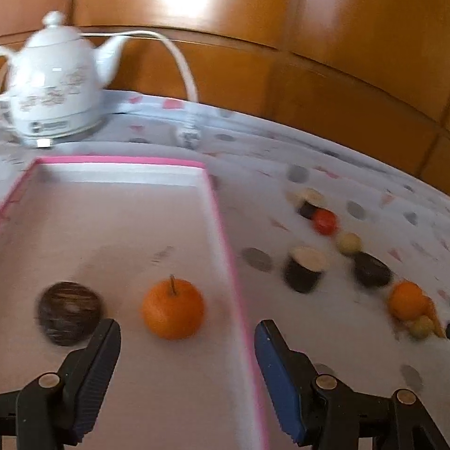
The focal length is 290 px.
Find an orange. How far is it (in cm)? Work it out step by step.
Pixel: (173, 308)
Endpoints: (151, 287), (196, 332)
Size in pixels = √((196 − 151)² + (332 − 287)²) = 64 px
True size ≈ 3.9 cm
Distance from the camera = focal length × true size ÷ size in pixels = 290 × 3.9 ÷ 64 = 17.7 cm
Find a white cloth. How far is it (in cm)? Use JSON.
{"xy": [353, 184], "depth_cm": 36.6}
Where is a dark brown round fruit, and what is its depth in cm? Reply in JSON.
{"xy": [70, 313], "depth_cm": 16.0}
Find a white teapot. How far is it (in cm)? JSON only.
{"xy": [58, 86], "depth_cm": 30.7}
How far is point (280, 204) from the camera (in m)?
0.322
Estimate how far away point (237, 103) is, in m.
0.467
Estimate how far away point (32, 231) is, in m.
0.233
